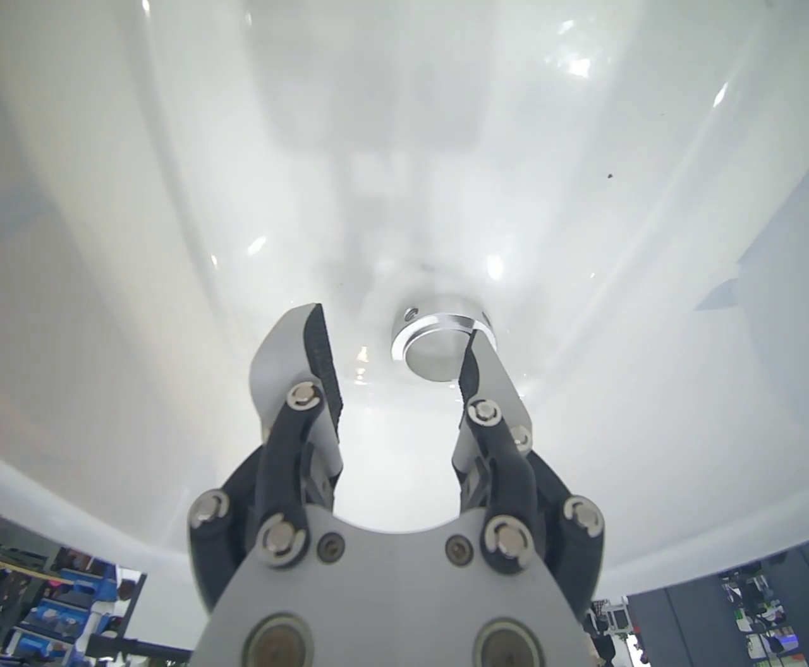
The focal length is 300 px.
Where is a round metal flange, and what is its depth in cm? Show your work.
Position in the image: (433, 330)
Opposite edges: (404, 362), (479, 305)
Size in pixels = sqrt((479 - 404)^2 + (362 - 305)^2) = 94 px
True size: about 4.4 cm
Distance from the camera = focal length * true size / size in pixels = 300 * 4.4 / 94 = 14.0 cm
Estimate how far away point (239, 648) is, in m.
0.044
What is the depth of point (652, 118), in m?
0.086
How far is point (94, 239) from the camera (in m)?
0.121
